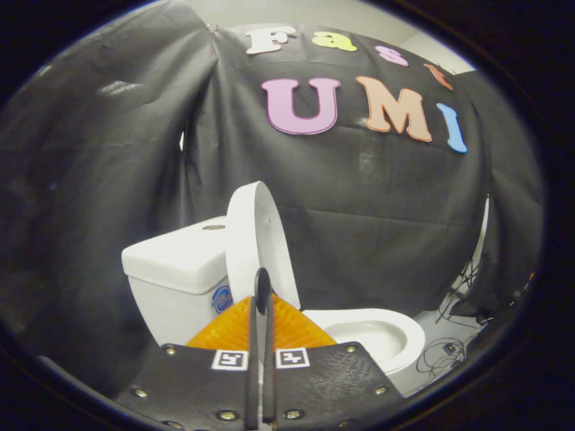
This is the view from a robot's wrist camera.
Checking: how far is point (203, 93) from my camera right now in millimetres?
572
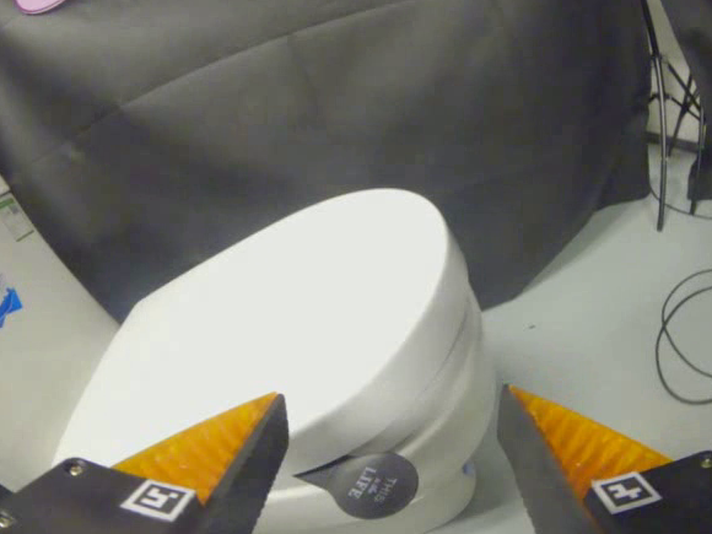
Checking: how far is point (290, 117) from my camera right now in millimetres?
592
